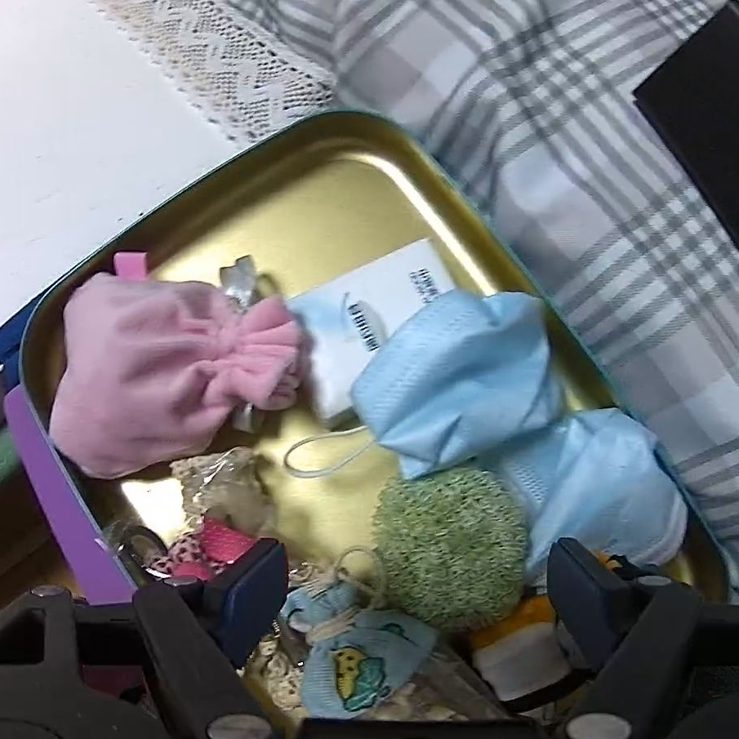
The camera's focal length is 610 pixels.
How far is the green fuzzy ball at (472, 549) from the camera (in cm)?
21.7
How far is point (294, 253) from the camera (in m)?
0.270
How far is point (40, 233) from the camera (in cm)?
28.0
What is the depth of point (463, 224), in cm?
26.7
